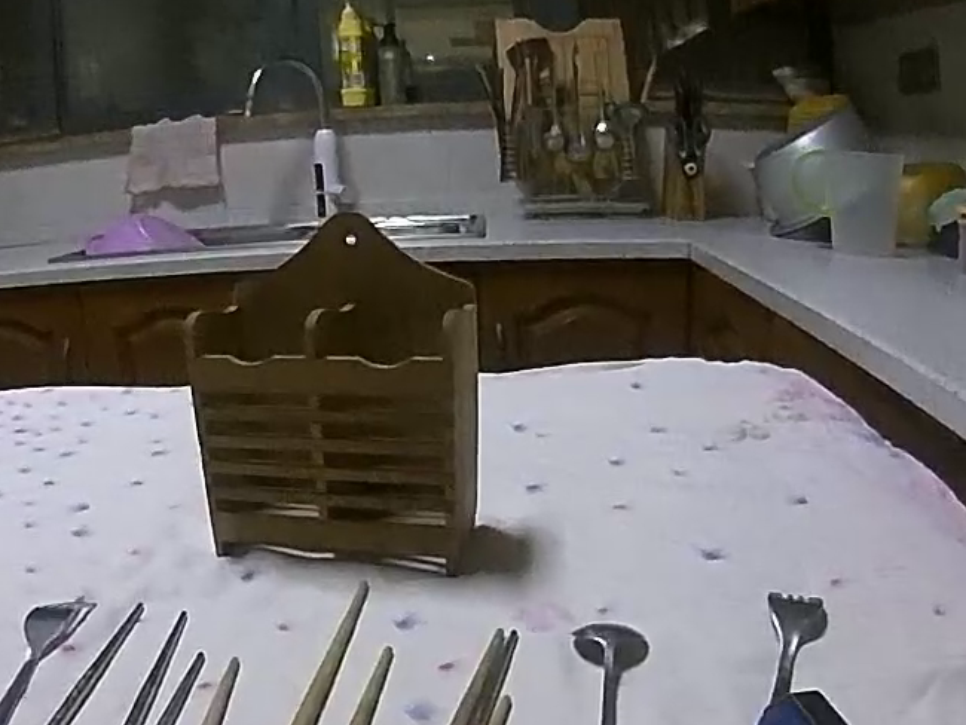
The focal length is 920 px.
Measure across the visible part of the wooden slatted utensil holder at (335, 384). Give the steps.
Physical size ~ 18.8 cm
Opposite edges: (332, 217), (332, 553)
Apparent size = 553 - 217 = 336 px
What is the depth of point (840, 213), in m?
1.236
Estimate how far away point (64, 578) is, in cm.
48.6
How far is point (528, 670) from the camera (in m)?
0.383
